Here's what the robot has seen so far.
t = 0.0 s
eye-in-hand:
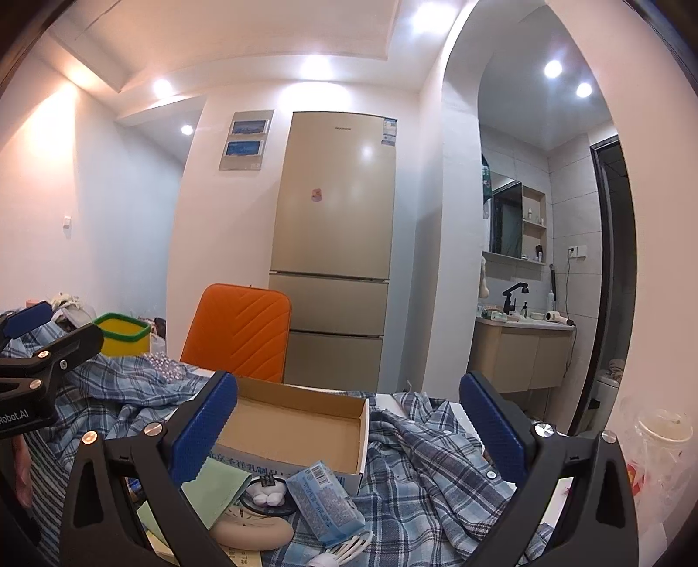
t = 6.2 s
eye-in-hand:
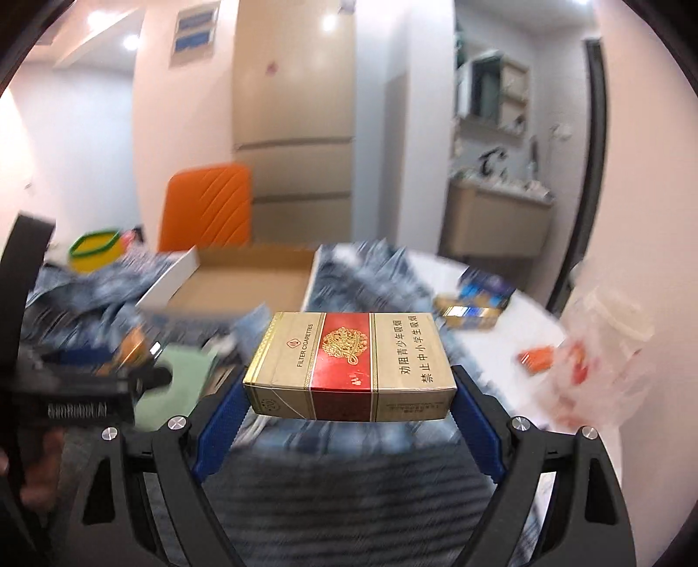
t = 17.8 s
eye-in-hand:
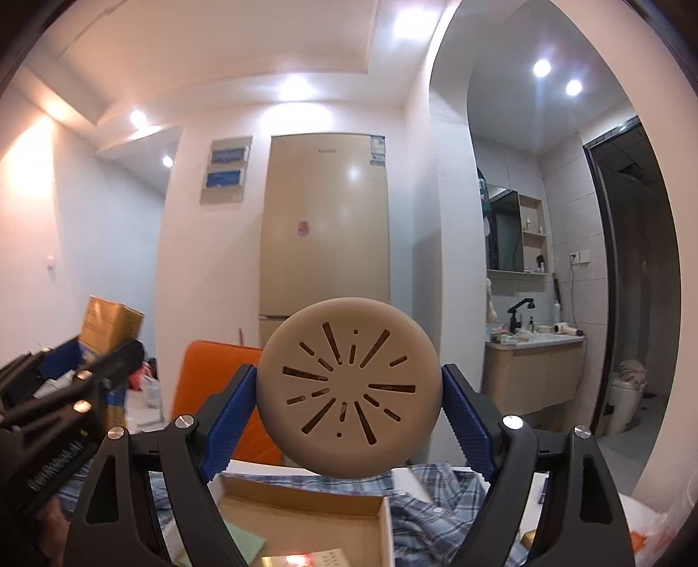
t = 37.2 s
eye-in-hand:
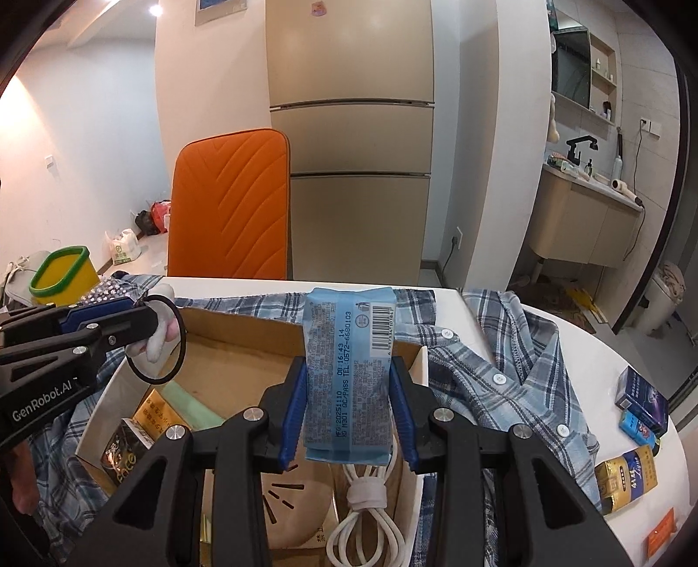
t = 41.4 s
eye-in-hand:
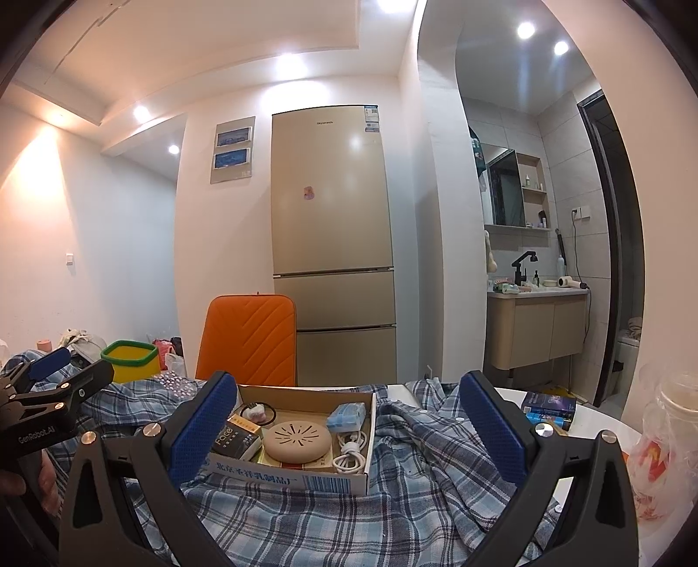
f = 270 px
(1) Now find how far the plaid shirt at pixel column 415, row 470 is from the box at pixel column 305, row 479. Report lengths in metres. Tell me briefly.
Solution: Around 0.13 m.
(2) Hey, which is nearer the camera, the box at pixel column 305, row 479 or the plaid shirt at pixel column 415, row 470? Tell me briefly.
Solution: The box, by the look of it.
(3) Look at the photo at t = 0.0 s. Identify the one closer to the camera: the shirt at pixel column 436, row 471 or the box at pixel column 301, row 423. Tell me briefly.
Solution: The shirt is closer.
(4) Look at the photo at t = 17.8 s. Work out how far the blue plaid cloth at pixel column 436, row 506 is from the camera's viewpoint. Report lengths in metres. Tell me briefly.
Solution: About 0.28 m from the camera.
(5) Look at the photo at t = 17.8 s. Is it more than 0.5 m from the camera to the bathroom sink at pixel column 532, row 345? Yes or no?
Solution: yes
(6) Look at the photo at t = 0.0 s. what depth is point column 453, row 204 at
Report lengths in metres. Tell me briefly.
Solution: Roughly 1.21 m.
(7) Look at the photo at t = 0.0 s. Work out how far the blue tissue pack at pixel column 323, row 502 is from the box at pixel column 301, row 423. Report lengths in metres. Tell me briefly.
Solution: They're about 0.20 m apart.
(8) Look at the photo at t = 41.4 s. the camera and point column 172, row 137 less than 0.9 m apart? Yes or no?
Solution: no
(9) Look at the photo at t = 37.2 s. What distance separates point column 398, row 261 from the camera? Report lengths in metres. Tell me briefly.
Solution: Looks like 1.01 m.
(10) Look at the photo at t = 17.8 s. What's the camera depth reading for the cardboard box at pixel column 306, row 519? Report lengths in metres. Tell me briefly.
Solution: Roughly 0.26 m from the viewpoint.
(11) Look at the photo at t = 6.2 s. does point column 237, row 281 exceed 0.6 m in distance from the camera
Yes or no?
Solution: no
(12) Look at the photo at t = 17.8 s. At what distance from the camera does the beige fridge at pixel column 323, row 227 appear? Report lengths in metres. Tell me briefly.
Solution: It's roughly 1.03 m from the lens.
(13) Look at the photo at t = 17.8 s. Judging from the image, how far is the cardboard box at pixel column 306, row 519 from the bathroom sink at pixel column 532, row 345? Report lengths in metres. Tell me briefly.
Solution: Straight line: 1.32 m.
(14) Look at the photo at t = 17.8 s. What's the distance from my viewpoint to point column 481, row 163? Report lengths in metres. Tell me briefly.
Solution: 1.62 m, roughly.
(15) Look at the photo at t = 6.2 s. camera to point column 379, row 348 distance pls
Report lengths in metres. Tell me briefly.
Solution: About 0.12 m.
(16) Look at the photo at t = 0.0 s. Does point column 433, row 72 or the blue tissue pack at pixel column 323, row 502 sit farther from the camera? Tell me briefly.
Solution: That would be point column 433, row 72.
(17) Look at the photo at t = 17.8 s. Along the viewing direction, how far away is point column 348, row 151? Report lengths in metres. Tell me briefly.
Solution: About 1.05 m from the camera.
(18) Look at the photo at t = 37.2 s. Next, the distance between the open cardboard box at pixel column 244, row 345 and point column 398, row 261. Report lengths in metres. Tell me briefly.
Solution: ~0.85 m
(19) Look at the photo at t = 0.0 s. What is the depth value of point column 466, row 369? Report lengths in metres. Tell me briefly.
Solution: It's 1.26 m away.
